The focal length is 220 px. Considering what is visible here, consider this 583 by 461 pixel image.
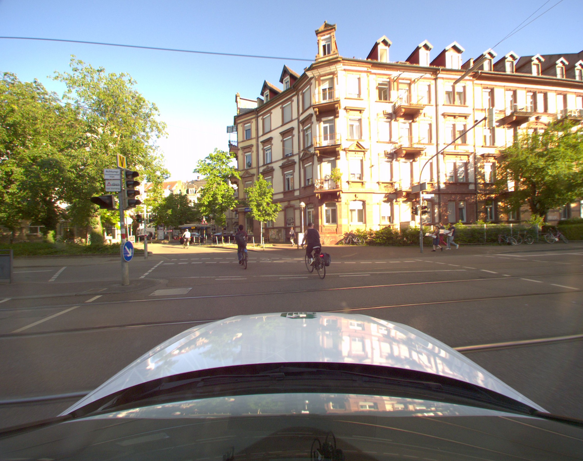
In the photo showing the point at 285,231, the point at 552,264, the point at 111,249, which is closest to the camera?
the point at 552,264

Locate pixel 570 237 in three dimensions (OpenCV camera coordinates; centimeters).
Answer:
(2064, 60, 1634)

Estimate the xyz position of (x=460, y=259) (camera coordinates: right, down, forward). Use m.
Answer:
(8.27, 1.51, 10.91)

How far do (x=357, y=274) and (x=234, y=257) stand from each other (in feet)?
28.4

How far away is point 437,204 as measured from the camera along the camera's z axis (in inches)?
797

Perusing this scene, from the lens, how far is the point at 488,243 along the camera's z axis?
631 inches

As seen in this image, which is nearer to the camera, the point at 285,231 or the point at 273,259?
the point at 273,259

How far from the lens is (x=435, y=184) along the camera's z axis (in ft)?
66.1

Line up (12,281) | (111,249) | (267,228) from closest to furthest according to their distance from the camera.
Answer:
(12,281)
(111,249)
(267,228)

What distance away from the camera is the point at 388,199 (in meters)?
19.6

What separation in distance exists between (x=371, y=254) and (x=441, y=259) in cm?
364

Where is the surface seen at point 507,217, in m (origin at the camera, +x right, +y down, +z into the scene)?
(20.77, -1.17, 21.36)

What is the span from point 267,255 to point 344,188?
354 inches

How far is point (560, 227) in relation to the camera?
64.7ft

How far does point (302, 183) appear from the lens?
71.2 feet

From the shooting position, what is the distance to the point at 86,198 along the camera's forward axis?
15.8 metres

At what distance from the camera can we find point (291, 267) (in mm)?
9066

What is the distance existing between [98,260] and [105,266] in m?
3.53

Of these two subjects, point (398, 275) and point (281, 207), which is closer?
point (398, 275)

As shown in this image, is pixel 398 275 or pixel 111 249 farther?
pixel 111 249

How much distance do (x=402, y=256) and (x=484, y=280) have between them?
6.26 meters

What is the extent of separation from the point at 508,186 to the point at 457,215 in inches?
173

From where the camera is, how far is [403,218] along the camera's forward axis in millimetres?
20063
